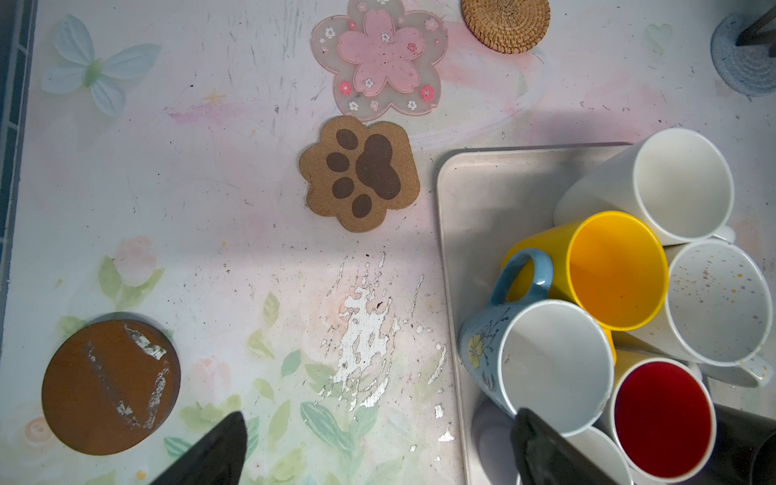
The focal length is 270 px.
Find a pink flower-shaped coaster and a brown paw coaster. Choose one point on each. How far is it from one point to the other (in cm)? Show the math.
Pink flower-shaped coaster: pixel (381, 46), depth ≈ 30.8 cm
Brown paw coaster: pixel (359, 170), depth ≈ 29.1 cm
Difference across the image ≈ 13.9 cm
Depth difference = 30.8 - 29.1 = 1.7 cm
Total distance = sqrt(difference across the image^2 + depth difference^2) = sqrt(13.9^2 + 1.7^2) = 14.0 cm
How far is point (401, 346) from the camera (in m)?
0.278
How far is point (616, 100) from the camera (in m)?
0.332
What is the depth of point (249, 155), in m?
0.283
